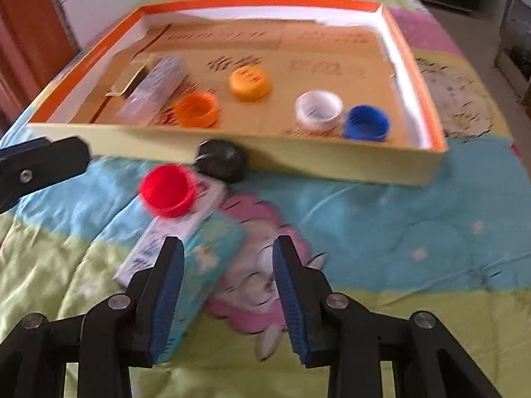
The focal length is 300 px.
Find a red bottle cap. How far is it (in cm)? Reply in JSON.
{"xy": [167, 191], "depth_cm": 16.0}
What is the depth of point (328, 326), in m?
0.071
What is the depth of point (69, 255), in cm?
16.1
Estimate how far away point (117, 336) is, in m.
0.064
